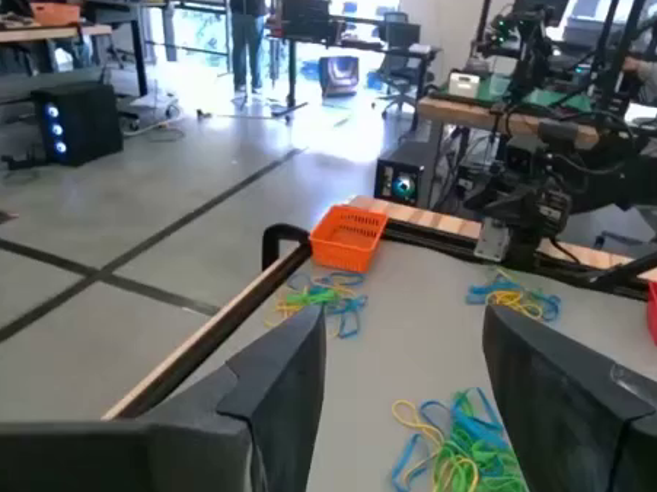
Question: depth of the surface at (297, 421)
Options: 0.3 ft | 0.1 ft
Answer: 0.3 ft

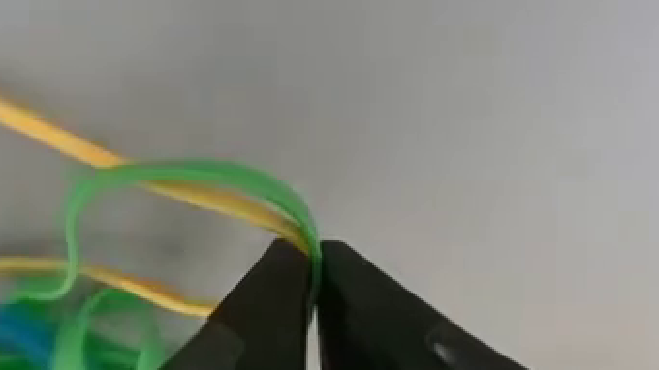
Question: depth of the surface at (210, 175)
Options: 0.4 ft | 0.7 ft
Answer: 0.4 ft

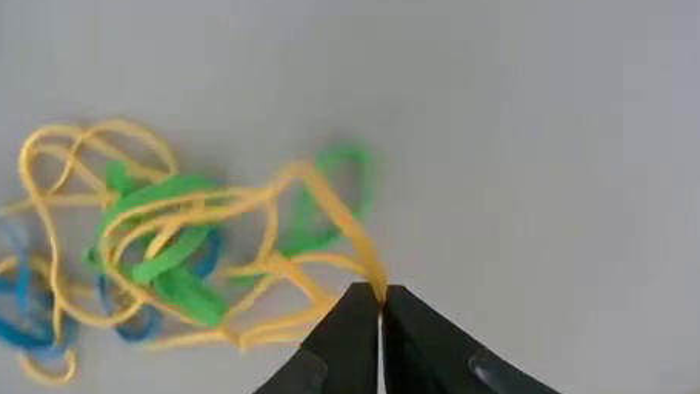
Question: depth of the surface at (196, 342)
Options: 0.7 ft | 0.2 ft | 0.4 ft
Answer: 0.7 ft

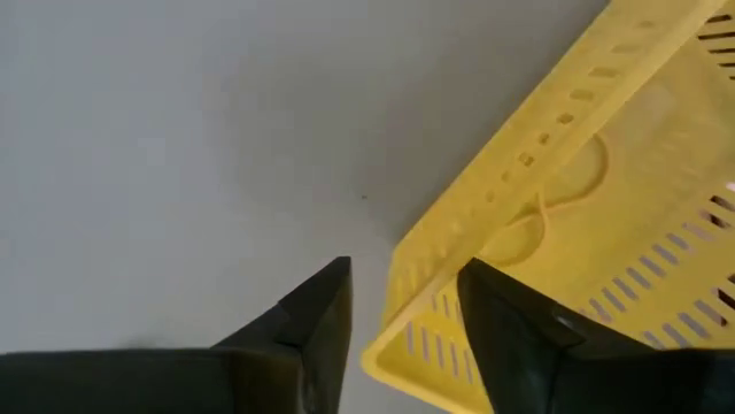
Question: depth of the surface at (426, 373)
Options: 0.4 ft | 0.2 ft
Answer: 0.4 ft

